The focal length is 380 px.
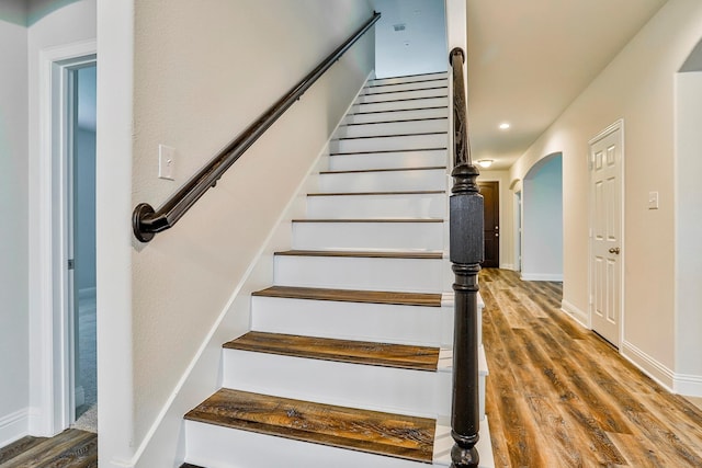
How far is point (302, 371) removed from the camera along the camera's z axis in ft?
5.15

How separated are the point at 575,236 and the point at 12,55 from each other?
528 centimetres

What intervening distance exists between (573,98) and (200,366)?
4794 mm

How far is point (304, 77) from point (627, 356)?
3346mm

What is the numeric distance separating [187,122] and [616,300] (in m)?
3.69

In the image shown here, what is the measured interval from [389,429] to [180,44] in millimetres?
1608

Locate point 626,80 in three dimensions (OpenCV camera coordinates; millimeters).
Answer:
(2294, -1277, 3176)

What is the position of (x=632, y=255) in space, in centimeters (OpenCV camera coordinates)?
(227, 18, 308)

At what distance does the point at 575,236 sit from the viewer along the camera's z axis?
15.3ft

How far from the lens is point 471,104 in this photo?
4.82m

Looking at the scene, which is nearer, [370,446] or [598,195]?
[370,446]

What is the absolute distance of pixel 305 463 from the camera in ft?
4.25

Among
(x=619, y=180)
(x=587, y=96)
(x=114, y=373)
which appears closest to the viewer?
(x=114, y=373)

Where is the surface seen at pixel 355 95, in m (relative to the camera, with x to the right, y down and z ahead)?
(0.05, -1.47, 4.07)

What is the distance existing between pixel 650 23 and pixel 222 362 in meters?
3.63

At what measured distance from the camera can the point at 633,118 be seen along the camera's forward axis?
3.06m

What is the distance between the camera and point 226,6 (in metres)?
1.73

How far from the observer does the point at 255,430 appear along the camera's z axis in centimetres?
134

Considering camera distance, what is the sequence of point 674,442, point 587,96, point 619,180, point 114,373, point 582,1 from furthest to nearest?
point 587,96, point 619,180, point 582,1, point 674,442, point 114,373

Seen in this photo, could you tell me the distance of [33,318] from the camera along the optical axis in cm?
191

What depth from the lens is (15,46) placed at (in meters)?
1.87

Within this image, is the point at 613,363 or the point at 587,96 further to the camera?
the point at 587,96
